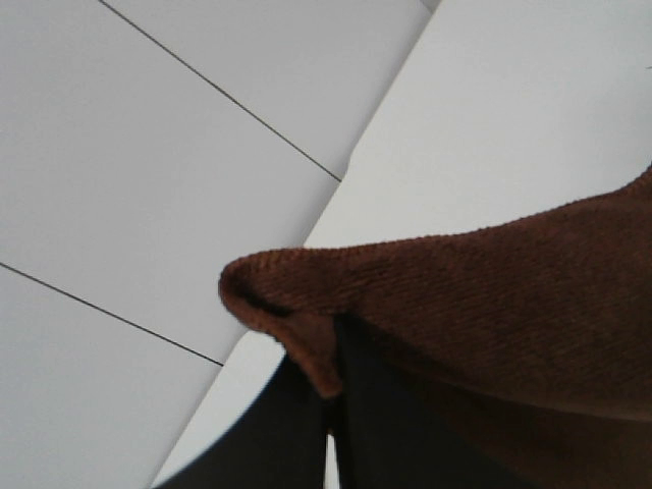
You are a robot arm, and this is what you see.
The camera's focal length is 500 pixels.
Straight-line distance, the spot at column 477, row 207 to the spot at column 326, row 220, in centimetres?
34.3
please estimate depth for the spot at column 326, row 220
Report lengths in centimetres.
90.6
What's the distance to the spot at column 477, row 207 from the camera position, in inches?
24.2
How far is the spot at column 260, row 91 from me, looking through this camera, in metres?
0.873
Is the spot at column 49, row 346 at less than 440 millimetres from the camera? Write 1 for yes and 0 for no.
0
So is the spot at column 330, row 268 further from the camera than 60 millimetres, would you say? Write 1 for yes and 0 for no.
1
